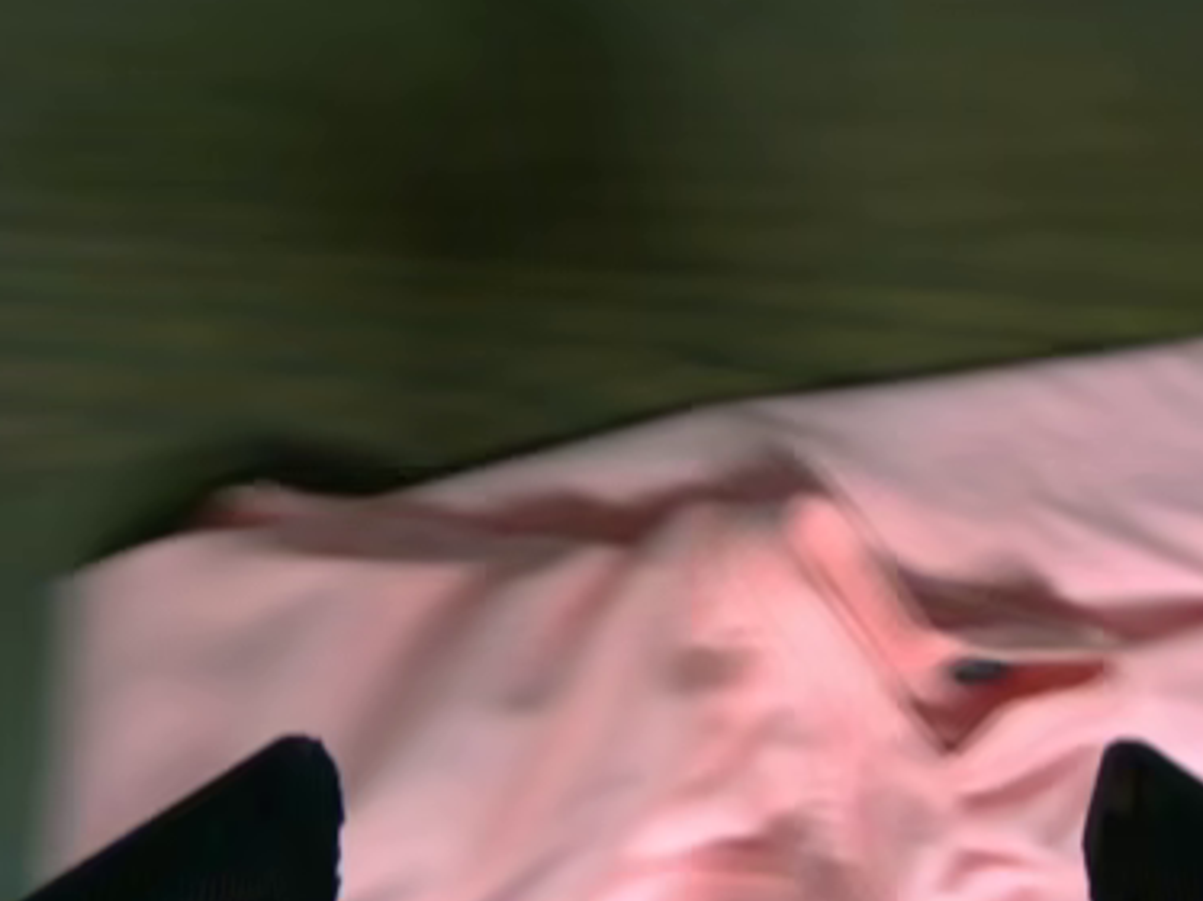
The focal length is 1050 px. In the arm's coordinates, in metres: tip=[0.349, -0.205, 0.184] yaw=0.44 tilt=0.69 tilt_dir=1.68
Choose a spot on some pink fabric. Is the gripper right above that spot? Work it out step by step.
Pink fabric: pixel (609, 645)
Where the gripper would land: (515, 691)
Error right in the image ≈ 0.023 m
Error up in the image ≈ 0.011 m
Image right, in the arm's axes = (cos(yaw), sin(yaw)) = (cos(0.44), sin(0.44)) = (0.905, 0.426)
Image up, in the arm's axes = (-sin(yaw), cos(yaw)) = (-0.426, 0.905)
Move = error right · image right + error up · image up = 0.023 · (0.905, 0.426) + 0.011 · (-0.426, 0.905) = (0.016, 0.020) m
Target = tip + move = (0.349, -0.205) + (0.016, 0.020) = (0.365, -0.185) m
Length of the move = √(0.016² + 0.020²) = 0.026 m
Lined up (within 0.02 m)? 0.026 ≥ 0.02, so no
